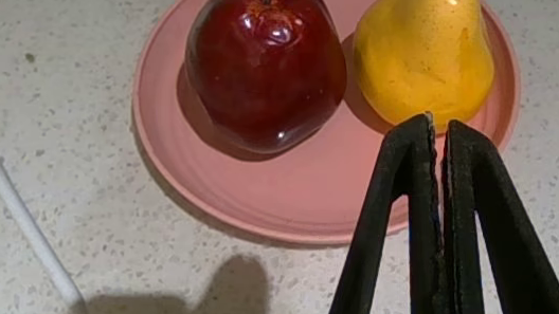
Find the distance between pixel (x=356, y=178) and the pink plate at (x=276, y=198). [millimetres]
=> Roughly 39 mm
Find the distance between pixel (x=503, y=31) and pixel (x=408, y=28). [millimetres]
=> Roughly 99 mm
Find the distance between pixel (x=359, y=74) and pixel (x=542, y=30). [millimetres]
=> Roughly 137 mm
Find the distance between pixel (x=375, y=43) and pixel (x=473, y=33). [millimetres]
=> Roughly 46 mm
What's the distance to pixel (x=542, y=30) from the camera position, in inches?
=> Roughly 15.5 in
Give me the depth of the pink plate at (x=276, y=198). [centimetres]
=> Roughly 32.5 cm
